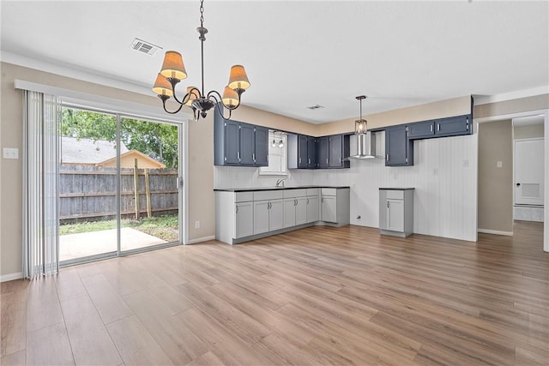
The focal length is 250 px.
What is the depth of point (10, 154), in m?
2.959
